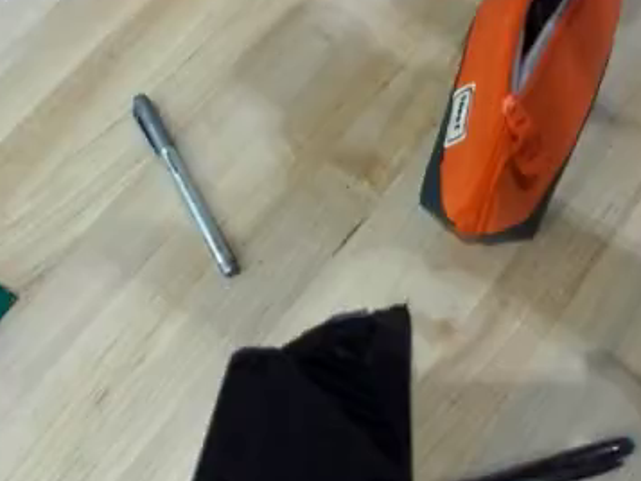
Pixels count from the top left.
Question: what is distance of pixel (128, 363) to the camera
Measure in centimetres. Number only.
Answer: 40.9

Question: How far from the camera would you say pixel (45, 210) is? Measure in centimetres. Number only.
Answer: 45.1

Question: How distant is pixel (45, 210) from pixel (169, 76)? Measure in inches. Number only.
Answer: 4.8

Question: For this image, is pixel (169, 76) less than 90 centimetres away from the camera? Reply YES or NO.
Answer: YES.

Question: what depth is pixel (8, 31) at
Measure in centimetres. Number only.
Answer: 50.4

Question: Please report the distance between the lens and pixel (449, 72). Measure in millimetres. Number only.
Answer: 447

